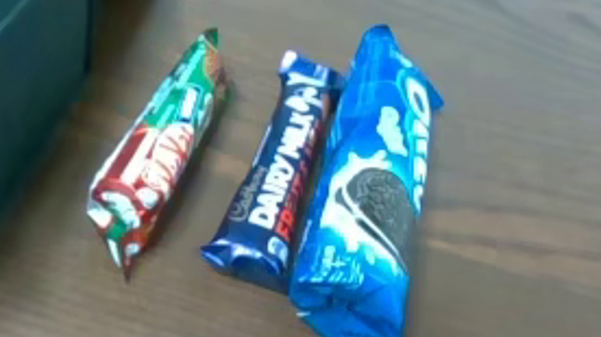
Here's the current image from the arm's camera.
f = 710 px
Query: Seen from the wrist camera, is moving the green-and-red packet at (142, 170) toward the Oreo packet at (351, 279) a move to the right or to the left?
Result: right
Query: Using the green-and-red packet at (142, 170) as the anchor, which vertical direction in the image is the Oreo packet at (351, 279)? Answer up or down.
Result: down
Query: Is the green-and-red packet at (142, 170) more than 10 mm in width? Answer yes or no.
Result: Yes
